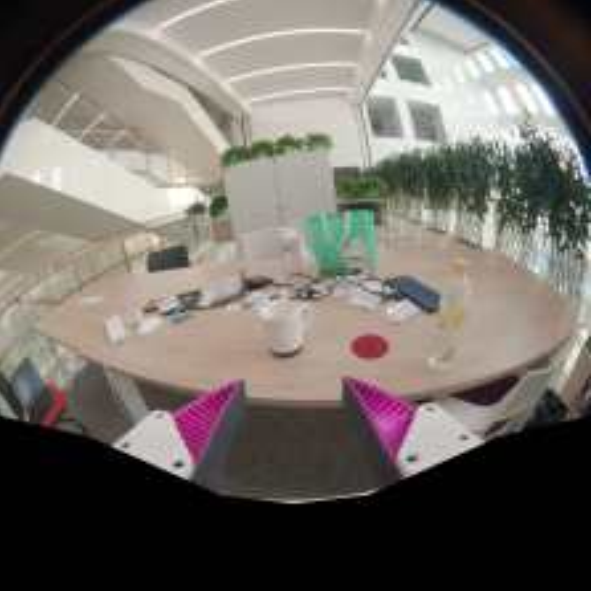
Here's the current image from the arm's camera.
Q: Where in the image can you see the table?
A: (157, 364)
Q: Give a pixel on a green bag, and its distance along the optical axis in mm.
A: (340, 245), 885 mm
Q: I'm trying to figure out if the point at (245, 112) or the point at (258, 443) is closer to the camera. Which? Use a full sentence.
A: Between the point at (245, 112) and the point at (258, 443), the one that comes first in depth is the point at (258, 443).
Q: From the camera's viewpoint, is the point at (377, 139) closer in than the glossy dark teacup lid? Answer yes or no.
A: I can't spot any glossy dark teacup lid.
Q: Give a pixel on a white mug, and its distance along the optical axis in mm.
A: (282, 327), 468 mm
